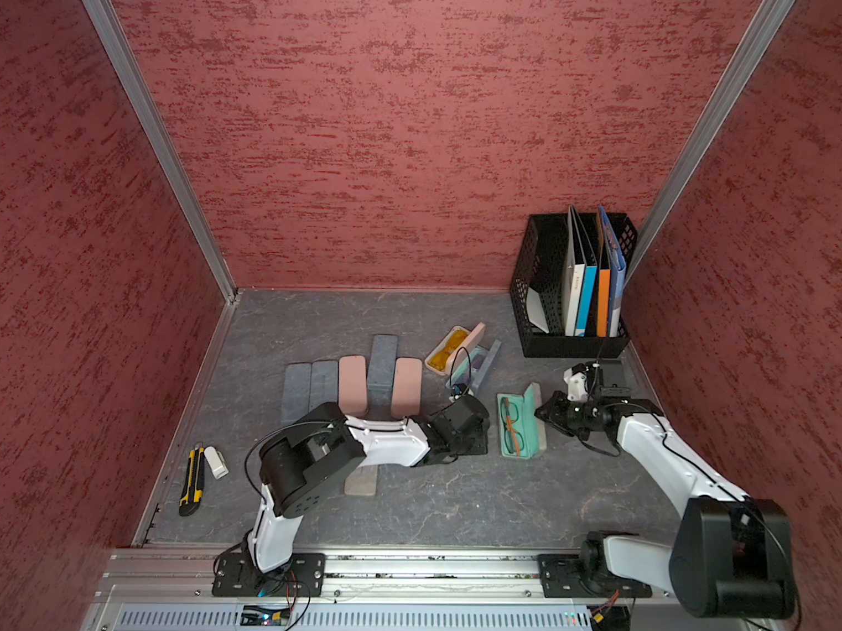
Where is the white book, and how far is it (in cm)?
(573, 280), 90.1 cm
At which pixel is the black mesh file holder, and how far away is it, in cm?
(536, 291), 121.8 cm
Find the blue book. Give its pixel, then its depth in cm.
(617, 276), 86.7 cm
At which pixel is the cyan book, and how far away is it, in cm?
(586, 311), 96.8 cm
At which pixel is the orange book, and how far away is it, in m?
(603, 279), 0.887 m
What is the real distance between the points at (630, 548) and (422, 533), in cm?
37.6
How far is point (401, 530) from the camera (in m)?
0.808
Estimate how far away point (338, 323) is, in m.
1.158
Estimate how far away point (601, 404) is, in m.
0.662
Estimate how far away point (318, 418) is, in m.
0.527
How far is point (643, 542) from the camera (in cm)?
58.7
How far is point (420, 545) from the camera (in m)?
0.798
